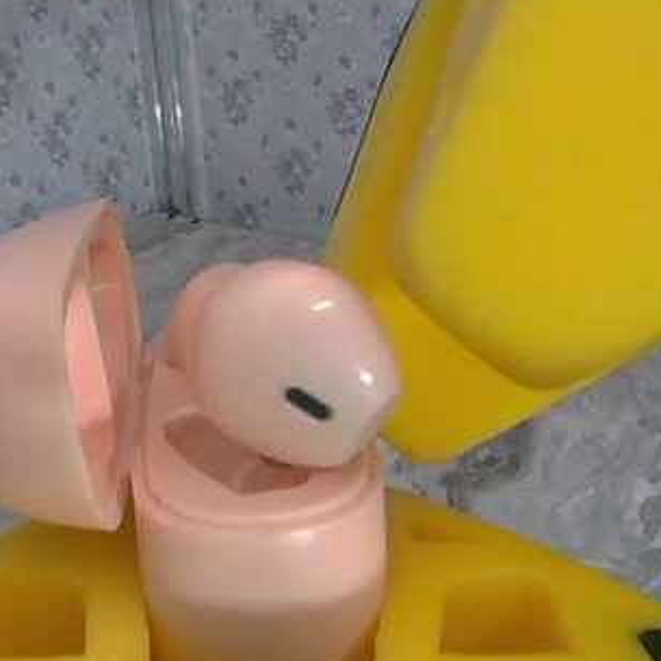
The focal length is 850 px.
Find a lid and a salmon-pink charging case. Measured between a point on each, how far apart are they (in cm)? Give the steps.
Lid: at (29, 334), depth ≈ 6.4 cm
Salmon-pink charging case: at (48, 404), depth ≈ 6.3 cm
Difference across the image ≈ 0.5 cm
Depth difference = 6.4 - 6.3 = 0.1 cm
Total distance = sqrt(difference across the image^2 + depth difference^2) = sqrt(0.5^2 + 0.1^2) = 0.5 cm
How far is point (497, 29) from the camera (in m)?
0.05
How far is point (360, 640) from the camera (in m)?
0.07
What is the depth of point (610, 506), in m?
0.44
